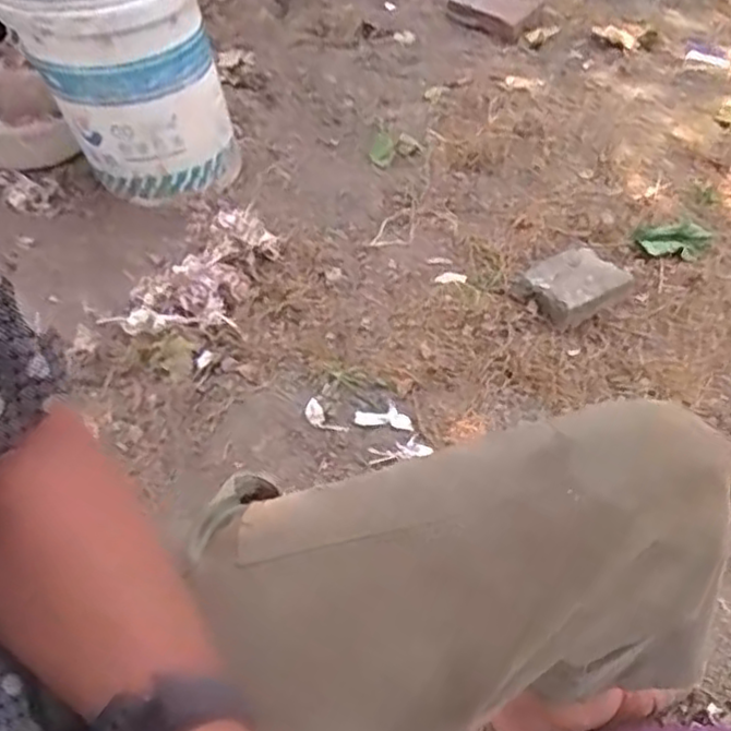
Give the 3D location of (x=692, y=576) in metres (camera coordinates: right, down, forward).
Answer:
(0.177, 0.114, 0.363)

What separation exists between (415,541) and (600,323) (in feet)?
3.070

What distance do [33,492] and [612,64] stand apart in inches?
73.32

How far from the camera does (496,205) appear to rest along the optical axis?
1.499 meters

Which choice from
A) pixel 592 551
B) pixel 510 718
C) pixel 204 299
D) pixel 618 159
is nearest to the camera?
pixel 592 551

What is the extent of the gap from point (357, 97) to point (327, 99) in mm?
66

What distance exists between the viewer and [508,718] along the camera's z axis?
703 mm

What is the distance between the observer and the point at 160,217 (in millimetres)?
1522

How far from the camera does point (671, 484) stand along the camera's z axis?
14.16 inches

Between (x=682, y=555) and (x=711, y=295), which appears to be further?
(x=711, y=295)

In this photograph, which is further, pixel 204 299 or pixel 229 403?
pixel 204 299

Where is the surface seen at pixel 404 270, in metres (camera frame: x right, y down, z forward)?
(0.079, -0.161, 1.355)

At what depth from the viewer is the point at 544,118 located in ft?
5.465

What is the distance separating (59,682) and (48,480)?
0.089 m

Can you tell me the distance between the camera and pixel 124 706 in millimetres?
301

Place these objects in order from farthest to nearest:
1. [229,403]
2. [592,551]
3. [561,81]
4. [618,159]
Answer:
[561,81] → [618,159] → [229,403] → [592,551]

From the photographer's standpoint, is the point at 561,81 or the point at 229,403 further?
the point at 561,81

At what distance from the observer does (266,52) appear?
6.459 feet

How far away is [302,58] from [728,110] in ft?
3.340

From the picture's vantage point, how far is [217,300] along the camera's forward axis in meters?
1.323

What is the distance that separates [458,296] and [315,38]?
105.4cm

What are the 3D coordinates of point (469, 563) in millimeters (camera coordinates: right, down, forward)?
(53, 100, 358)

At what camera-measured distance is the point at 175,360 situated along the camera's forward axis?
124.8cm
